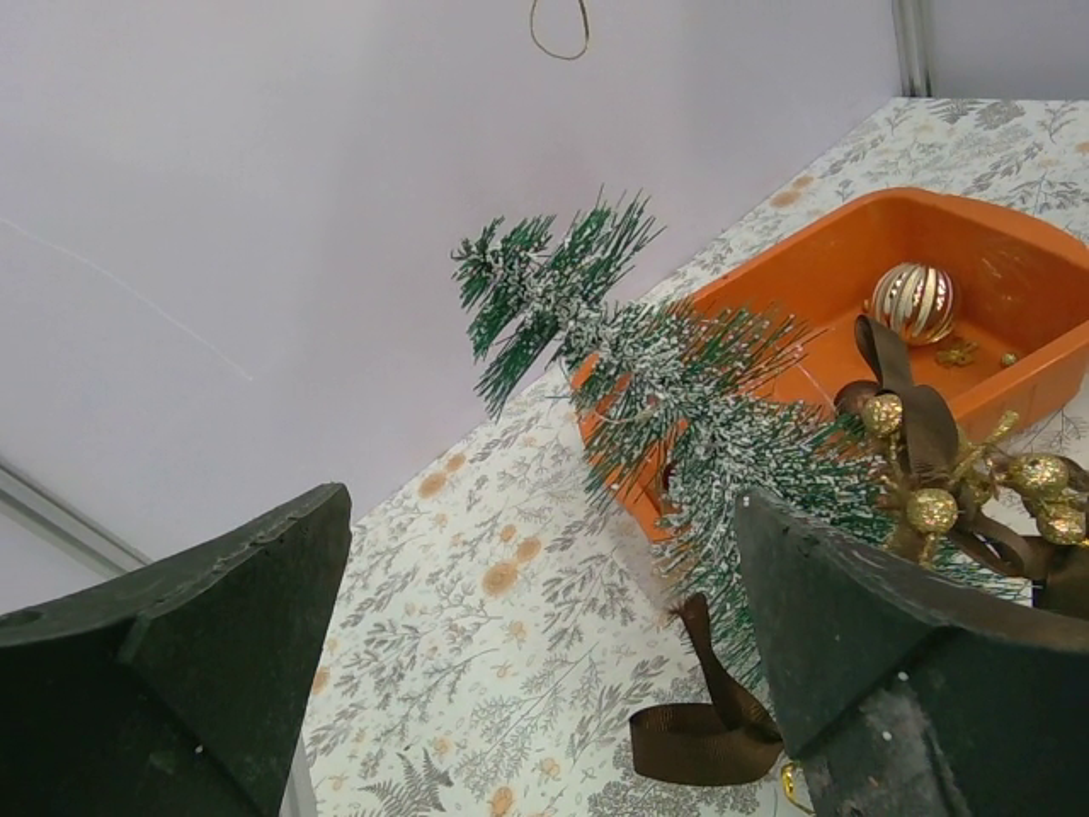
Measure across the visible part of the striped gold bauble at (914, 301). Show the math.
Actual size ≈ 7.0 cm
Edge pixels: (878, 281), (951, 321)
Size in pixels = sqrt((951 - 878)^2 + (321 - 281)^2) = 83 px
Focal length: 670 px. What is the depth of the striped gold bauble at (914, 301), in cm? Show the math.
Distance = focal length * actual size / size in pixels = 670 * 7.0 / 83 = 56.5 cm
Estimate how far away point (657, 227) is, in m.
0.871
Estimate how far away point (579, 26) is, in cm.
71.4
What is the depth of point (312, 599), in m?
0.126
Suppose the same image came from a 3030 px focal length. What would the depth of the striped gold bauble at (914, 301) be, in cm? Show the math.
Distance = focal length * actual size / size in pixels = 3030 * 7.0 / 83 = 255.5 cm
